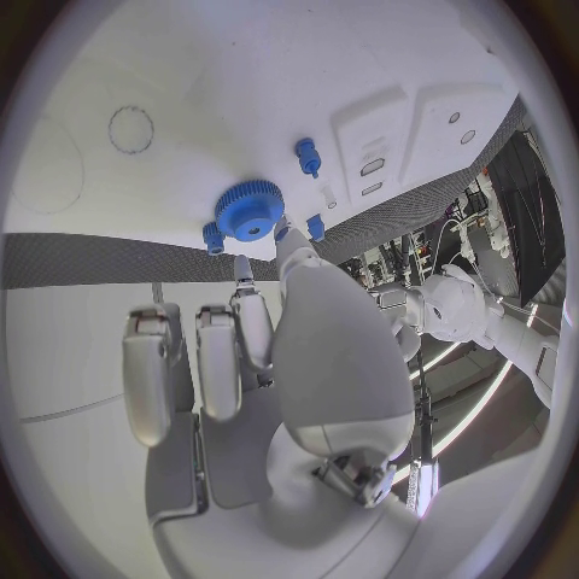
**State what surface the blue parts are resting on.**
On a white surface

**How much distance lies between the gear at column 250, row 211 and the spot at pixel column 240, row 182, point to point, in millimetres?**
20

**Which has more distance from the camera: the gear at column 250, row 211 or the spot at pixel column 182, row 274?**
spot at pixel column 182, row 274

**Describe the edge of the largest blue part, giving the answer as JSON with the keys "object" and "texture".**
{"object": "largest blue part", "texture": "toothed"}

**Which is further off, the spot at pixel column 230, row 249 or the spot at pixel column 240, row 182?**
spot at pixel column 230, row 249

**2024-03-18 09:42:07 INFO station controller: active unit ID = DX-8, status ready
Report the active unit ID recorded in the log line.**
The active unit ID is DX-8.

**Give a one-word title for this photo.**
Robotics

